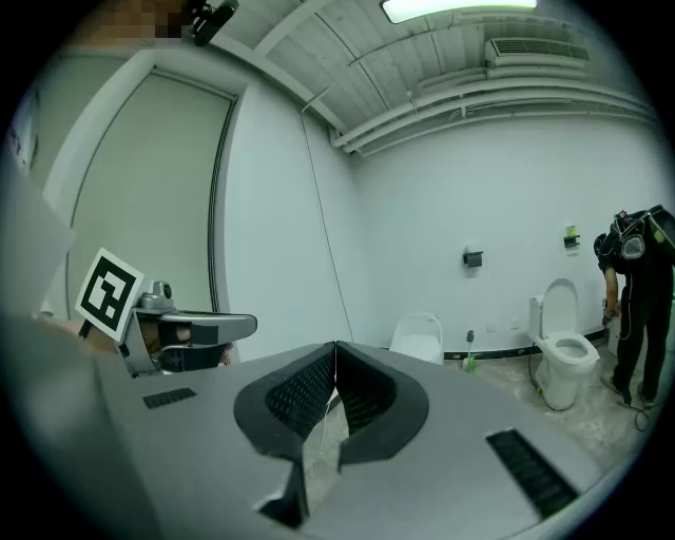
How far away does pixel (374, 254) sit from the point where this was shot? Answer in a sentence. Pixel (374, 254) has a depth from the camera of 184 cm.
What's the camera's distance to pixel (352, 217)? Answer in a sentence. Pixel (352, 217) has a depth from the camera of 171 cm.
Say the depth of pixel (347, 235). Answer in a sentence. The camera sees pixel (347, 235) at a depth of 156 cm.
